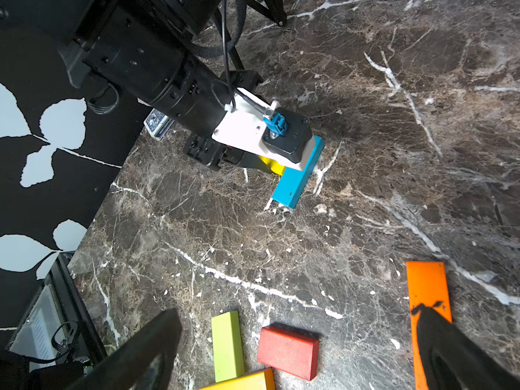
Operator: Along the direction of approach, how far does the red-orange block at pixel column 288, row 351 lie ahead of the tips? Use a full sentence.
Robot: Only counting the approach direction, the red-orange block at pixel column 288, row 351 is forward of the fingertip plane by 0.075 meters.
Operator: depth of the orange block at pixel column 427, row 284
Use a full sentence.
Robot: Looking through the camera, the orange block at pixel column 427, row 284 is about 0.194 meters away.
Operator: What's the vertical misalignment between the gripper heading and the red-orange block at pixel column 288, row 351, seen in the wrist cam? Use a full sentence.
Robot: In the wrist camera image, the vertical offset of the red-orange block at pixel column 288, row 351 from the gripper's pointing line is 0.148 meters down.
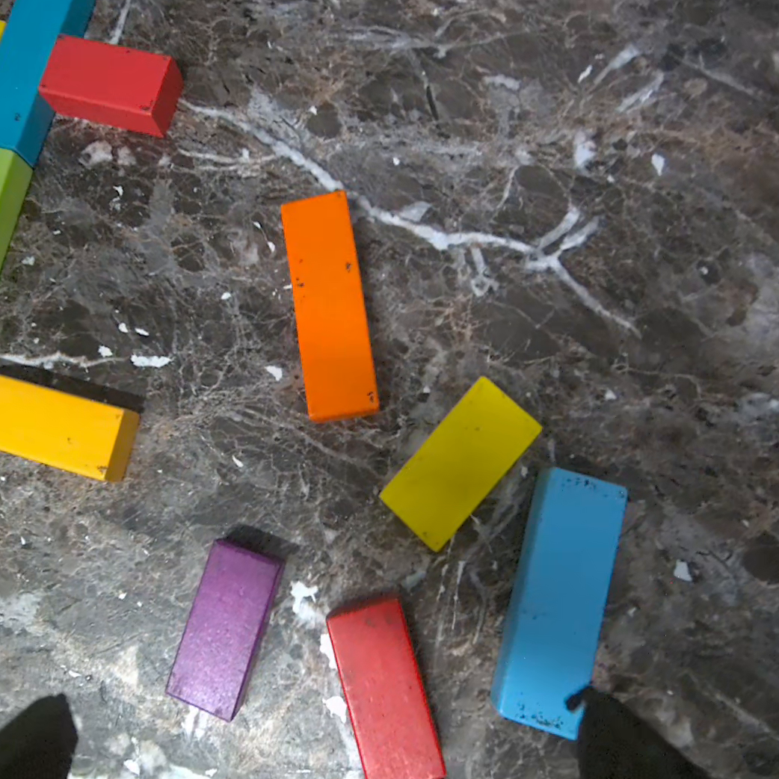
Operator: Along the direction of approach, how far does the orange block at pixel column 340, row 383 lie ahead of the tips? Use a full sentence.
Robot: Only counting the approach direction, the orange block at pixel column 340, row 383 is forward of the fingertip plane by 0.128 meters.
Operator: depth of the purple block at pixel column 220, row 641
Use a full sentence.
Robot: Looking through the camera, the purple block at pixel column 220, row 641 is about 0.195 meters away.
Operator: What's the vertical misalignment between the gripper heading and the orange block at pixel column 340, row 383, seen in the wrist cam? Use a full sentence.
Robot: In the wrist camera image, the vertical offset of the orange block at pixel column 340, row 383 from the gripper's pointing line is 0.015 meters up.
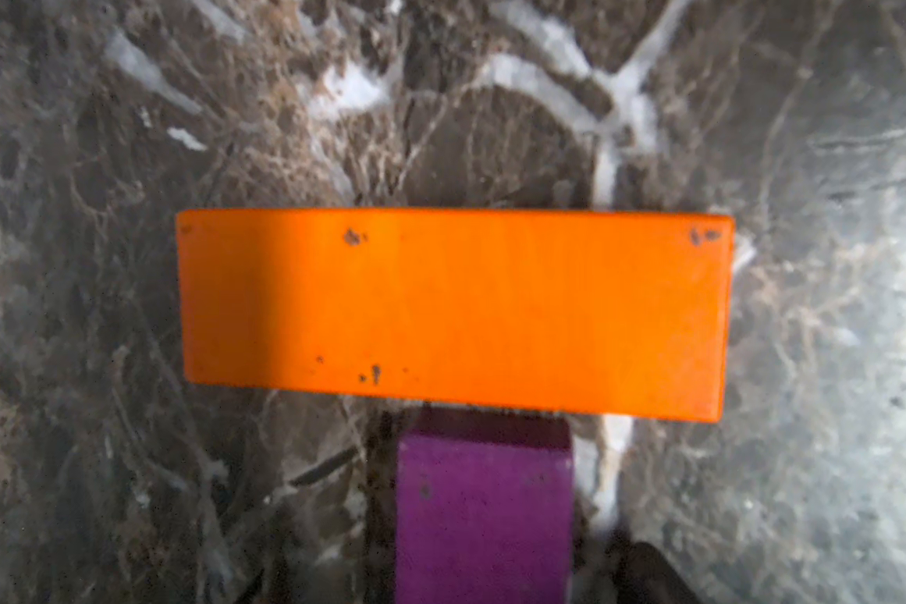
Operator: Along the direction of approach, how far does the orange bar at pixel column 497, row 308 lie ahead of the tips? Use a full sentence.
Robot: Only counting the approach direction, the orange bar is forward of the fingertip plane by 0.007 meters.
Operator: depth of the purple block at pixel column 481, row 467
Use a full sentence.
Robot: Looking through the camera, the purple block is about 0.084 meters away.
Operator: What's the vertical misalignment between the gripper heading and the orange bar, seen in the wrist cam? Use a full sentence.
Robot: In the wrist camera image, the vertical offset of the orange bar from the gripper's pointing line is 0.047 meters up.
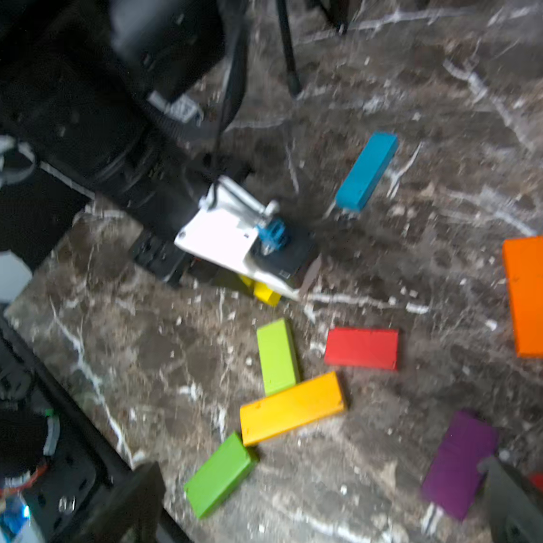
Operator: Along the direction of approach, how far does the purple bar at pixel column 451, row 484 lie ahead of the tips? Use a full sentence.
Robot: Only counting the approach direction, the purple bar at pixel column 451, row 484 is forward of the fingertip plane by 0.073 meters.
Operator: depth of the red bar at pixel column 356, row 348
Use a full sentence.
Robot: Looking through the camera, the red bar at pixel column 356, row 348 is about 0.266 meters away.
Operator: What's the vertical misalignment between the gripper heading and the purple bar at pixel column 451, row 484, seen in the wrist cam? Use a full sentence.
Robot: In the wrist camera image, the vertical offset of the purple bar at pixel column 451, row 484 from the gripper's pointing line is 0.110 meters down.
